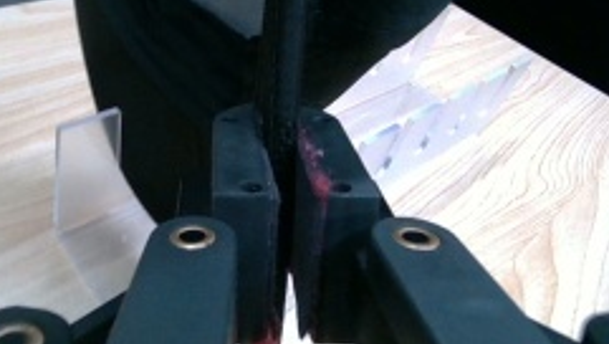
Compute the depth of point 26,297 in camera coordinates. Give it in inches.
8.5

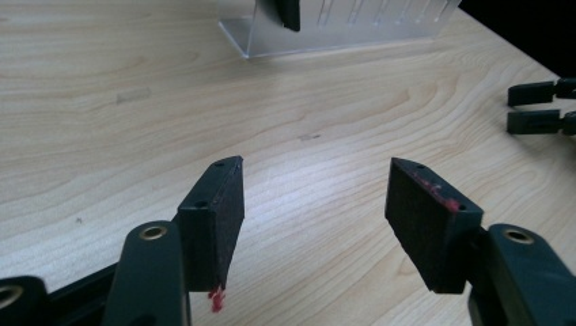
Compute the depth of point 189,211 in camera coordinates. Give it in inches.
2.8

